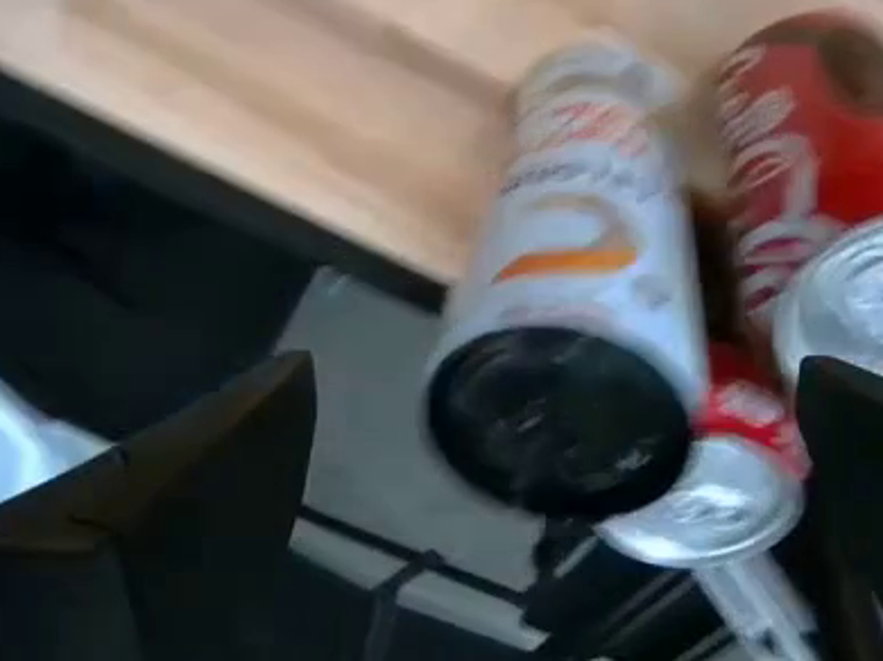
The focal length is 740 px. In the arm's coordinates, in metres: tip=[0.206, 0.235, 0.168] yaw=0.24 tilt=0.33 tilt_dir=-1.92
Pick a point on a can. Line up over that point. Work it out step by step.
Can: at (569, 356)
Going straight down, the gripper lands at: (636, 5)
Offset right in the picture ≈ -0.003 m
Offset up in the picture ≈ -0.018 m
Picture right, in the arm's axes = (cos(yaw), sin(yaw)) = (cos(0.24), sin(0.24)) = (0.971, 0.238)
Picture up, in the arm's axes = (-sin(yaw), cos(yaw)) = (-0.238, 0.971)
Move = offset right * picture right + offset up * picture up = -0.003 * (0.971, 0.238) + (-0.018) * (-0.238, 0.971) = (0.001, -0.018) m
New position = tip + move = (0.206, 0.235) + (0.001, -0.018) = (0.207, 0.217) m
Distance to move = sqrt(0.001^2 + (-0.018)^2) = 0.018 m
Lined up already (within 0.02 m)? 0.018 < 0.02, so yes
